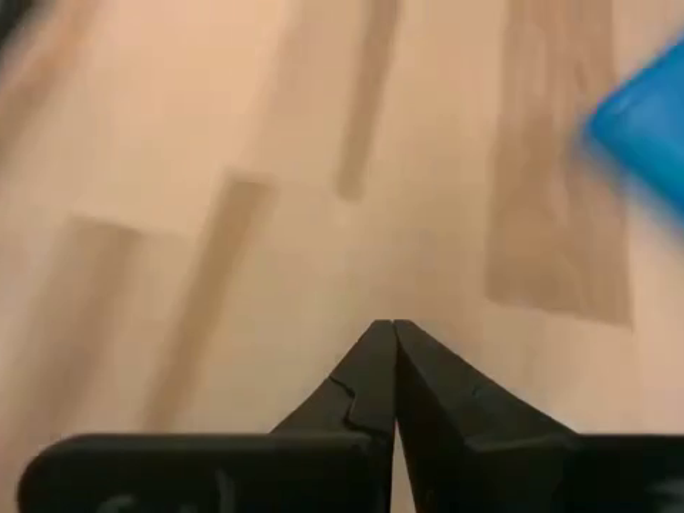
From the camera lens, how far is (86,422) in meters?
0.12

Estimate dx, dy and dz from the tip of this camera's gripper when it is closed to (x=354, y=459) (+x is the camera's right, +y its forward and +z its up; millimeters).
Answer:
(-11, -75, 4)

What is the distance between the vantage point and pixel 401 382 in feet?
0.28

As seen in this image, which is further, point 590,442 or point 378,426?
point 378,426

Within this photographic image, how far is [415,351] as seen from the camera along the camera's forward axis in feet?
0.28

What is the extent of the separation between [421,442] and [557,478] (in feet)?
0.14

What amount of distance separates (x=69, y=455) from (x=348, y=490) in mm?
21

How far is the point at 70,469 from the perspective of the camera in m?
0.04

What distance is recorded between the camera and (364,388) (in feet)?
0.23

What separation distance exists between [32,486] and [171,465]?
0.01m

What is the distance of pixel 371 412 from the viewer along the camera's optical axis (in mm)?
63

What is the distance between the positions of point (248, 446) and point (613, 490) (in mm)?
28

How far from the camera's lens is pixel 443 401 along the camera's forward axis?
67mm

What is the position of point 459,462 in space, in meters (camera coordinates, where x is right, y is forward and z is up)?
(0.015, 0.060, -0.027)

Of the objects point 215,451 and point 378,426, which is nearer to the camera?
point 215,451

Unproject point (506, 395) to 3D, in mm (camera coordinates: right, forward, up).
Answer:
(25, 69, -21)

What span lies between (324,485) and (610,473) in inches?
0.86

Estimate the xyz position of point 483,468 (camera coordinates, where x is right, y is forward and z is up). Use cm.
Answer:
(1.6, 5.3, -2.4)

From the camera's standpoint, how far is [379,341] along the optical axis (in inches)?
3.59

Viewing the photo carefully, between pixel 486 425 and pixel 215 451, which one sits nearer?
pixel 215 451

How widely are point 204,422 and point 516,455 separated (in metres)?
0.10

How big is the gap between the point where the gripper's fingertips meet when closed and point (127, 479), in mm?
79

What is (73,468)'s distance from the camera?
3.5 centimetres
